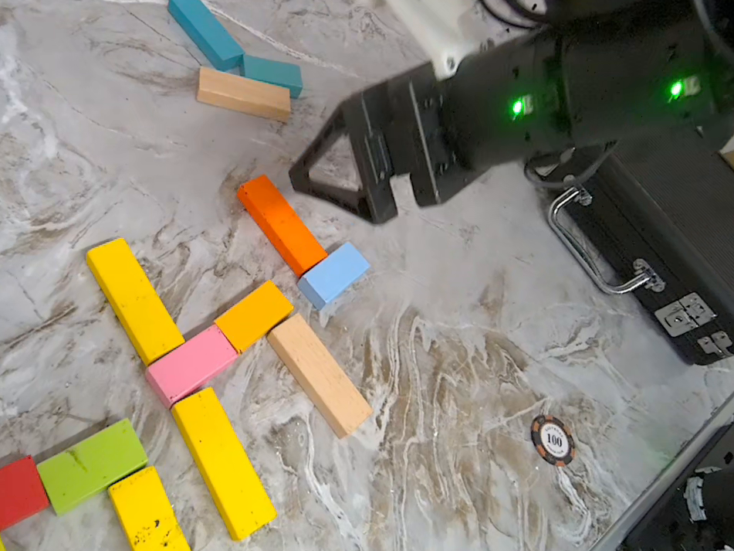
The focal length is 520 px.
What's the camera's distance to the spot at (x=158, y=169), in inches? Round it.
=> 16 in
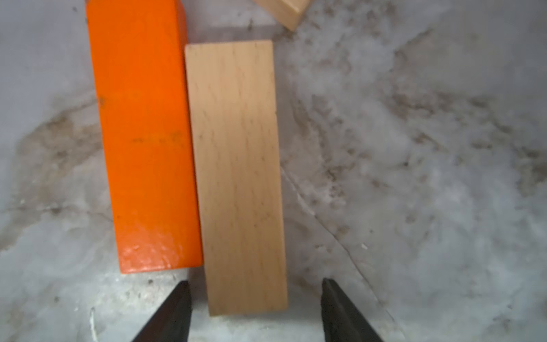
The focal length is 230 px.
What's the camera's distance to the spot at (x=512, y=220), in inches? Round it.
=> 4 in
